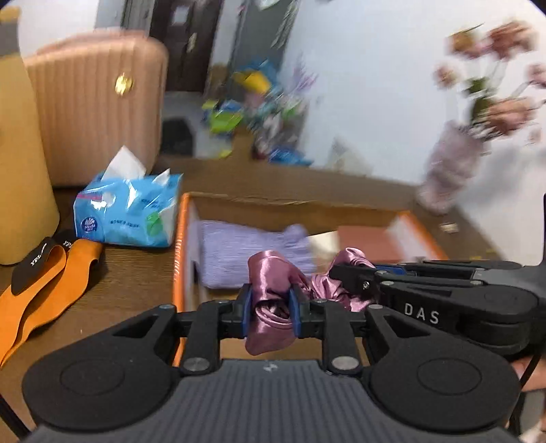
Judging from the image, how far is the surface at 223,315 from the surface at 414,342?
7.4 centimetres
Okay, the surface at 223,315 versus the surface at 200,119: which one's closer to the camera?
the surface at 223,315
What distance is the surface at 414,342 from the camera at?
6.1 centimetres
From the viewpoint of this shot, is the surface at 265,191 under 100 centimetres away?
yes
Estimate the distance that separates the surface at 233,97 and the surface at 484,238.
282.3 centimetres
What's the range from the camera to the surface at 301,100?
182.7 centimetres
